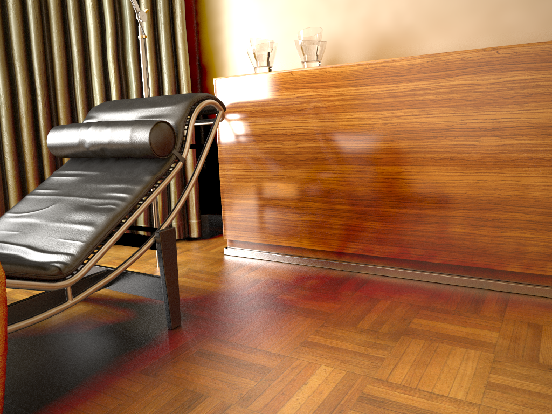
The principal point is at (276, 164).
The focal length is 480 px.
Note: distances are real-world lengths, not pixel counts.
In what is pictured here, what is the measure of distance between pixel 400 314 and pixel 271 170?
893mm

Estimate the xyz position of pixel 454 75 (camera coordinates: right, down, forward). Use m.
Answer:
(0.66, -0.33, 1.77)

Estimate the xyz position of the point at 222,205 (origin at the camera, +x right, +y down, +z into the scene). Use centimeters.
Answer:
(-27, 21, 240)

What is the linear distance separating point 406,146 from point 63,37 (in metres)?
1.93

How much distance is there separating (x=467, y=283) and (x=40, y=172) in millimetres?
2231

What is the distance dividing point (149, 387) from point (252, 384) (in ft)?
0.89

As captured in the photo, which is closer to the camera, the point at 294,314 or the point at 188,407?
the point at 188,407

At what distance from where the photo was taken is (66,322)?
5.59 feet

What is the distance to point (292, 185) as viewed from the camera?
2.18 metres

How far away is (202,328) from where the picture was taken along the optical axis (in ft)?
5.23

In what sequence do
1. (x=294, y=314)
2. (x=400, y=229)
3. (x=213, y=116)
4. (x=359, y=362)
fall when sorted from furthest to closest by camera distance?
(x=213, y=116)
(x=400, y=229)
(x=294, y=314)
(x=359, y=362)

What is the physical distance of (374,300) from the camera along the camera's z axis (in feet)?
5.75

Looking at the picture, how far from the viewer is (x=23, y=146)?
2.56 meters

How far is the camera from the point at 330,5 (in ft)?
8.05

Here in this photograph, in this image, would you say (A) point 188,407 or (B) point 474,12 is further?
(B) point 474,12

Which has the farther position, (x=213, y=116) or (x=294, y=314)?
(x=213, y=116)

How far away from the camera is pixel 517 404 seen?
3.62ft

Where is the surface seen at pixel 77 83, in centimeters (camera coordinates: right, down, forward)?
(-110, -45, 263)

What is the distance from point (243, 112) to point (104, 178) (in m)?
0.81

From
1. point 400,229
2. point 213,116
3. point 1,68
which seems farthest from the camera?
point 213,116

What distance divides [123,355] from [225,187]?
3.52ft

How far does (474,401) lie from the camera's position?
112cm

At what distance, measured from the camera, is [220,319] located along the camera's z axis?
5.44ft
